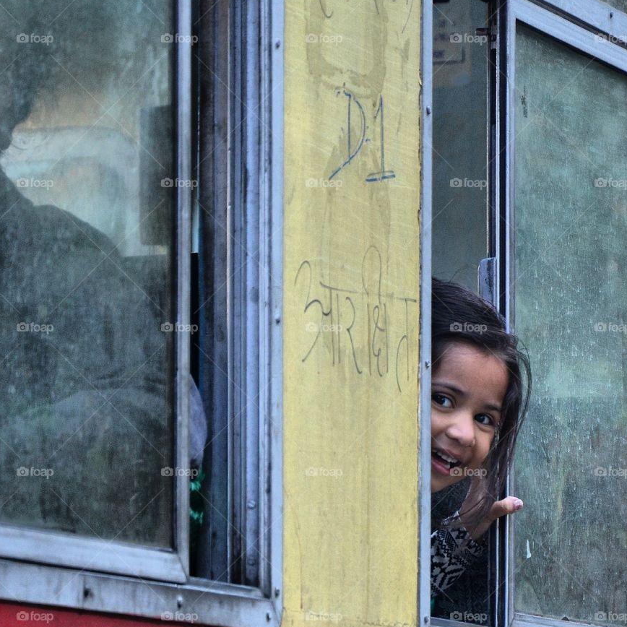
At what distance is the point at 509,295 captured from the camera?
1086 centimetres

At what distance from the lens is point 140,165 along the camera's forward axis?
7.87 meters

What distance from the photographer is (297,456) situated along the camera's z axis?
27.7 ft

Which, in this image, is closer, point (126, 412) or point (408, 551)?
point (126, 412)

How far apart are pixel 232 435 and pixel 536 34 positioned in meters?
3.51

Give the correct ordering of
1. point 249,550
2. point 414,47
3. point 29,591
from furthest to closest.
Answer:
point 414,47 > point 249,550 > point 29,591

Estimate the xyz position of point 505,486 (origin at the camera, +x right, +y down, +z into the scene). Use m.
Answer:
(0.66, 0.60, 10.76)

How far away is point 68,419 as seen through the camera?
7335 millimetres

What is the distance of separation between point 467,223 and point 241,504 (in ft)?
18.0

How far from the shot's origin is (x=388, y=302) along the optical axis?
928 centimetres

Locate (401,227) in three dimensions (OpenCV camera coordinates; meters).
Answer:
(0.27, -0.26, 9.46)

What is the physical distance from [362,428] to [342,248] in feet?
1.72

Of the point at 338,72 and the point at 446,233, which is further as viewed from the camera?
the point at 446,233

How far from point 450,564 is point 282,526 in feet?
8.34

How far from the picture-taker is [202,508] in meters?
8.41

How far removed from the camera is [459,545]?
1078cm

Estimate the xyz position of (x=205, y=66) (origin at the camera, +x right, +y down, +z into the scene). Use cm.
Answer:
(-30, -69, 865)

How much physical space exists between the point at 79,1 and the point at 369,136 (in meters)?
1.80

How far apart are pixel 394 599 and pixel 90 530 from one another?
1929 mm

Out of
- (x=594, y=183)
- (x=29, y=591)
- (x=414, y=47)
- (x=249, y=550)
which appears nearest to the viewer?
(x=29, y=591)

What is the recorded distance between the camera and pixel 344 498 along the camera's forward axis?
8750mm

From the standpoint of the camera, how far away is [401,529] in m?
9.20
